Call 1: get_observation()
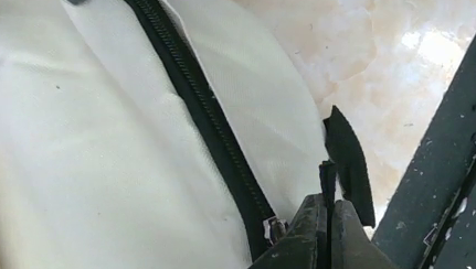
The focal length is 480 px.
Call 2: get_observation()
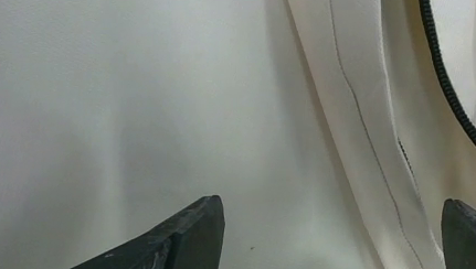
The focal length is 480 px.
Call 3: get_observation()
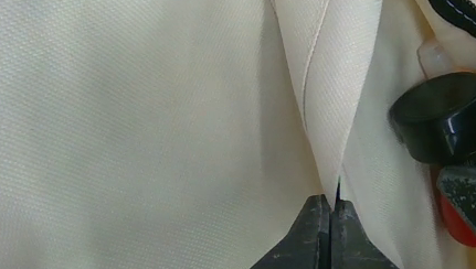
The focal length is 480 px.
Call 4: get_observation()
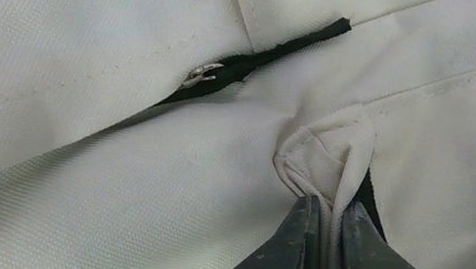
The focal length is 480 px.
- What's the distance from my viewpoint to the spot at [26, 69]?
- That's 13.7 cm.
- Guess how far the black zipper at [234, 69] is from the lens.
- The depth is 15.6 cm.
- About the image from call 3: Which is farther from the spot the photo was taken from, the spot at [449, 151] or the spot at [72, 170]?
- The spot at [449, 151] is more distant.
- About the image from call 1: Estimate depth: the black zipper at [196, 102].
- 21.5 cm from the camera.
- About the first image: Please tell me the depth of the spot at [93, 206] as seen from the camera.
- I'd say 22.0 cm.
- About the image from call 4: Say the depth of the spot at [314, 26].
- It's 16.0 cm away.
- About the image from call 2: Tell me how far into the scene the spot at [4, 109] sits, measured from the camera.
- 15.3 cm, roughly.
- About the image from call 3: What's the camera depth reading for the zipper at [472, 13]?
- Close to 17.9 cm.
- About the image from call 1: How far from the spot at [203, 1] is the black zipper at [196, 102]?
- I'd say 5.7 cm.
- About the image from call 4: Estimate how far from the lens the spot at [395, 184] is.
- About 15.8 cm.
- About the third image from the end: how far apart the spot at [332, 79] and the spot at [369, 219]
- About 5.5 cm, straight-line.
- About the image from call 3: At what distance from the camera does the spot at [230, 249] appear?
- About 16.4 cm from the camera.
